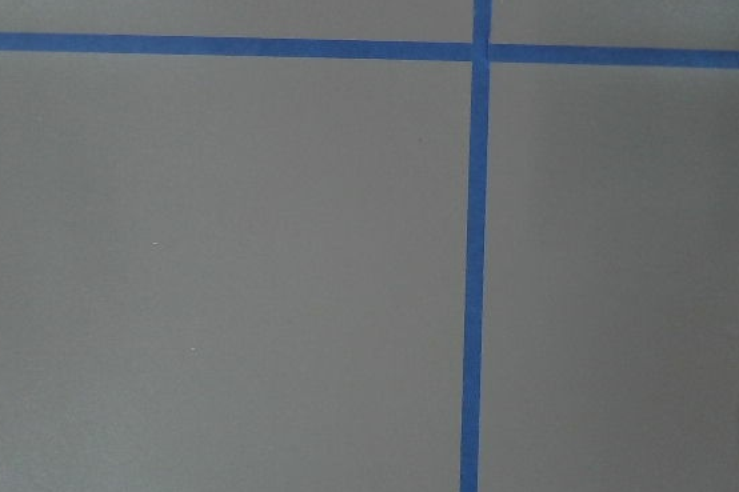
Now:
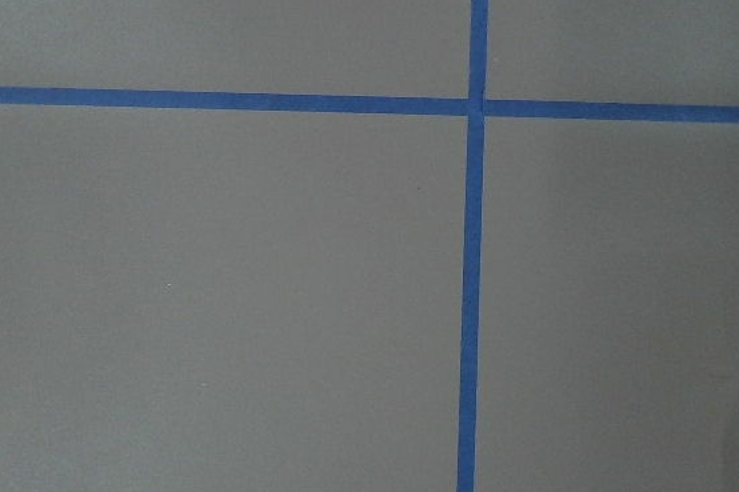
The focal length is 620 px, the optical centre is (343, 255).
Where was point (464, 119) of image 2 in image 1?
[468, 65]
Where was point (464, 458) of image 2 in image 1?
[466, 424]
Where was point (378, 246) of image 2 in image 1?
[375, 201]
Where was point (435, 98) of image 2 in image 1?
[436, 42]
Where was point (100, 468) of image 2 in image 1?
[84, 437]
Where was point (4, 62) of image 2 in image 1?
out of view
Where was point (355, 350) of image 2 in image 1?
[351, 312]
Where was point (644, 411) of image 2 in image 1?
[656, 375]
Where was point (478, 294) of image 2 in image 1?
[481, 252]
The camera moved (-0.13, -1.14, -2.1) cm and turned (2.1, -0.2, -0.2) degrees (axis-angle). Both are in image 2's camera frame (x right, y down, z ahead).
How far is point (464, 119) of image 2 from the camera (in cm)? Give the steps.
In image 1: (468, 65)
Lens distortion: small
Without the rotation = (468, 65) rotated by (-2.1, 0.2, 0.2) degrees = (470, 90)
Parallax in y = 90 - 119 = -29 px
Pixels from centre = 90 - 255 = -165 px
Depth = (focal length · move down - pixels from centre · move ahead) / parallax = (620 · (-1.14) - (-165) · (-2.1)) / (-29) = (-706.8 - 346.5) / (-29) = -1053.3 / (-29) = 36.3 cm
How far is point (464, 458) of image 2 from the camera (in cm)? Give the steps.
In image 1: (466, 424)
Lens distortion: small
Without the rotation = (466, 424) rotated by (-2.1, 0.2, 0.2) degrees = (469, 449)
Parallax in y = 449 - 458 = -9 px, too small to triangulate
Estimated depth ≈ 35.7 cm
